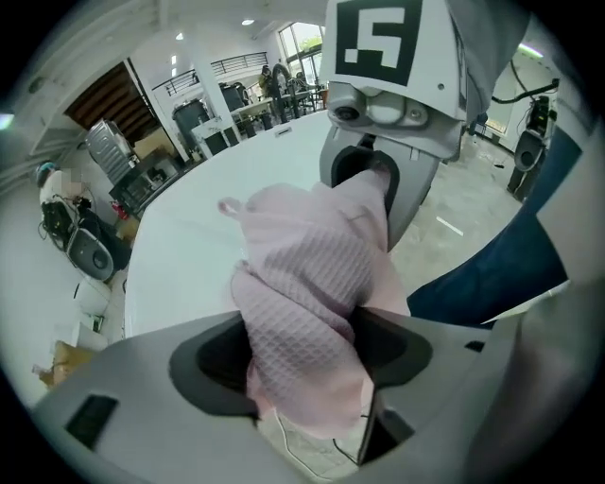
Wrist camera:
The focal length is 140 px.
### please estimate depth for pixel (x=246, y=112)
About 187.9 centimetres from the camera.

### What is the depth value of pixel (x=198, y=140)?
It's roughly 147.3 centimetres from the lens.

### Find the depth of pixel (x=283, y=172).
Estimated at 72.1 centimetres.

### What's the depth of pixel (x=415, y=183) in this frame?
Looks like 7.6 centimetres.

